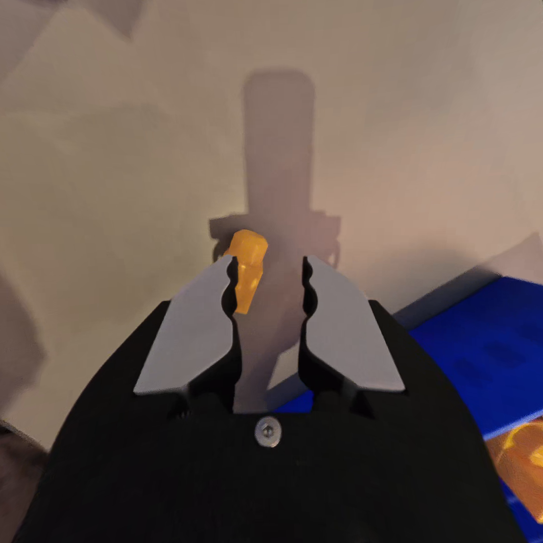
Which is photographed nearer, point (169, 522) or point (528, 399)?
point (169, 522)

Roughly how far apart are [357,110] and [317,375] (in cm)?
17.7

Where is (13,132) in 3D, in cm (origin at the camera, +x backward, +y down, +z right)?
(-16.0, -9.6, -17.9)

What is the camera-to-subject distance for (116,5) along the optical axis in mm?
140

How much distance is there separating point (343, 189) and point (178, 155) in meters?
0.13

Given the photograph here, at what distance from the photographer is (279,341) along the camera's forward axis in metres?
0.22

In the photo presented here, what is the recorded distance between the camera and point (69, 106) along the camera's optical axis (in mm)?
156

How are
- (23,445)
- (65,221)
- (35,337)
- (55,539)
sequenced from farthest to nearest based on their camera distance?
(23,445) > (35,337) > (65,221) > (55,539)

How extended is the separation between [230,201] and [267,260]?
0.06m

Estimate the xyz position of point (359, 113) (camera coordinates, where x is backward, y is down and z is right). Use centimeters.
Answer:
(-16.2, -11.1, 6.2)

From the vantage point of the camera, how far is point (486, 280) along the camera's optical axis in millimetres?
205

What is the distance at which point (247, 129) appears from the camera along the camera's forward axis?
163 mm

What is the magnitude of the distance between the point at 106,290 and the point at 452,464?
0.24 meters

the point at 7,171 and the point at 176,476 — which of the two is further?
the point at 7,171

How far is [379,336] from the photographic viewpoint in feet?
0.26

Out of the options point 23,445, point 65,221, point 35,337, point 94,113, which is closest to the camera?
point 94,113

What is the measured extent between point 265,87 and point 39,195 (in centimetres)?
18.4

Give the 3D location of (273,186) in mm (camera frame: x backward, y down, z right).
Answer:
(-176, -65, 2)

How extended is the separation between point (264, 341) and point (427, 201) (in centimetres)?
18.4

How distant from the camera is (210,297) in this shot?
0.10m

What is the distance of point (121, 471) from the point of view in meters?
0.04

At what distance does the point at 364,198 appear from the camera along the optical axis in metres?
0.18
